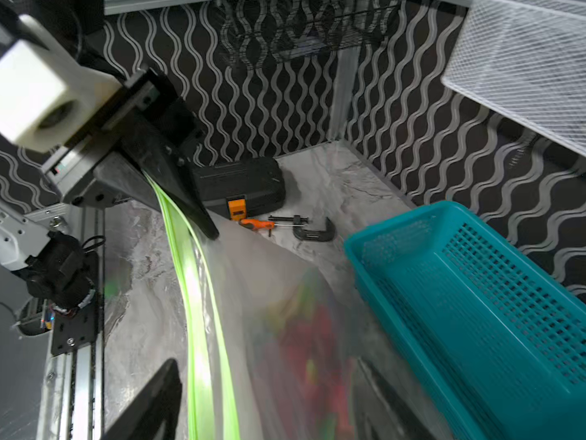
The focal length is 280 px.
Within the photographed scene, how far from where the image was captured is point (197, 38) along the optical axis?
605 millimetres

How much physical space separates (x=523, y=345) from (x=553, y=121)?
0.35 meters

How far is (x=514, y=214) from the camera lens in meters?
0.56

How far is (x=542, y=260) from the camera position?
53.7 centimetres

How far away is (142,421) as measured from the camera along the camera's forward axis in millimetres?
66

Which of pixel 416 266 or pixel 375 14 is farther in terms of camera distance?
pixel 375 14

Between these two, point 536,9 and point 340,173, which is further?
point 340,173

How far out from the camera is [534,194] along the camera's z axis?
0.52 metres

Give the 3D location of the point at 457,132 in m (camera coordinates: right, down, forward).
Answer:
(0.340, -0.169, 0.610)

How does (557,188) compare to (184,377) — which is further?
(557,188)

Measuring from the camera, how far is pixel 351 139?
930mm

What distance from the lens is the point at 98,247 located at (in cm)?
58.0

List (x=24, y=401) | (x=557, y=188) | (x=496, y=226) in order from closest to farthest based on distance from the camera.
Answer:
1. (x=24, y=401)
2. (x=557, y=188)
3. (x=496, y=226)

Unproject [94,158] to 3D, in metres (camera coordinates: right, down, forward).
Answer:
(-0.122, -0.035, 0.158)

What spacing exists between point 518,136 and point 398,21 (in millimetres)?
353

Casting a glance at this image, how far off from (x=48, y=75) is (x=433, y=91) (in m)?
0.70

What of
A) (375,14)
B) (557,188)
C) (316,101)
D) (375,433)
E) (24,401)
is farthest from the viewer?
(316,101)

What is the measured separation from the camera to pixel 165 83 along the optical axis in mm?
176

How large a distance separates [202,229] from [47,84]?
102mm

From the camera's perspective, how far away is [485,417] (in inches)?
16.95

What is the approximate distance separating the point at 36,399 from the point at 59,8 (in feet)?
1.70

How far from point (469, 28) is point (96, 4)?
1.436ft

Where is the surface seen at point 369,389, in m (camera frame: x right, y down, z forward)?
(0.022, 0.046, 0.083)
